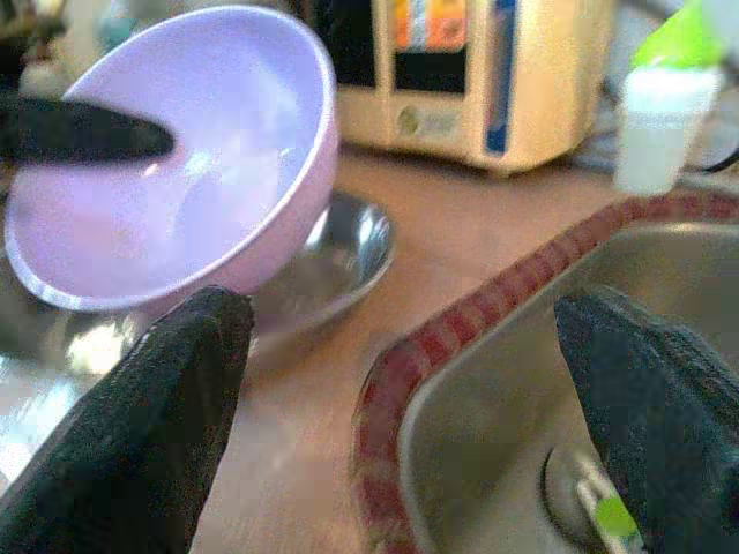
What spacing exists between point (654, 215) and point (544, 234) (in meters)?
0.09

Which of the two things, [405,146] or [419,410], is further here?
[405,146]

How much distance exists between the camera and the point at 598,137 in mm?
402

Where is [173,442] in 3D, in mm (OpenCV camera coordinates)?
(-26, 23, 63)

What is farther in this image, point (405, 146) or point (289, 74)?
point (405, 146)

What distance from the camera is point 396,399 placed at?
0.17 meters

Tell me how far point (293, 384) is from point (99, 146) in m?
0.14

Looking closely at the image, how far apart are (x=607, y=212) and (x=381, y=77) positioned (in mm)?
197

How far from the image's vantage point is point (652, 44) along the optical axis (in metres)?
0.29

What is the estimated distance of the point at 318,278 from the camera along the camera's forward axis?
241 mm

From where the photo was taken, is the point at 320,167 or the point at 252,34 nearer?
the point at 320,167

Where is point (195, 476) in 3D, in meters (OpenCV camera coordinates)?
(-0.026, 0.031, 0.070)

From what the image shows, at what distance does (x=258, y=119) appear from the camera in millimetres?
226

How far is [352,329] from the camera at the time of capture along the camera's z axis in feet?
0.68

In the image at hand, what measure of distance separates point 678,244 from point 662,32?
0.433 ft

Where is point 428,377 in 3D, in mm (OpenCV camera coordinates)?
(25, 42, 188)

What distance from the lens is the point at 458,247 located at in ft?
0.88

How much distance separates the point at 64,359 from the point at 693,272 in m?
0.36

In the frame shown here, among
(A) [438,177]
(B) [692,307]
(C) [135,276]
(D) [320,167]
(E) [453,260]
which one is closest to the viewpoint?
(D) [320,167]

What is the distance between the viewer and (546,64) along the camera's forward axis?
293 millimetres

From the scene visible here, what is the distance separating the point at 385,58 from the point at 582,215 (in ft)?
0.62

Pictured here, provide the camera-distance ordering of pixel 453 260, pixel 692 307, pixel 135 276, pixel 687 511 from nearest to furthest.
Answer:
1. pixel 687 511
2. pixel 135 276
3. pixel 453 260
4. pixel 692 307

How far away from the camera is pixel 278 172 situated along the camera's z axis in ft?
0.72
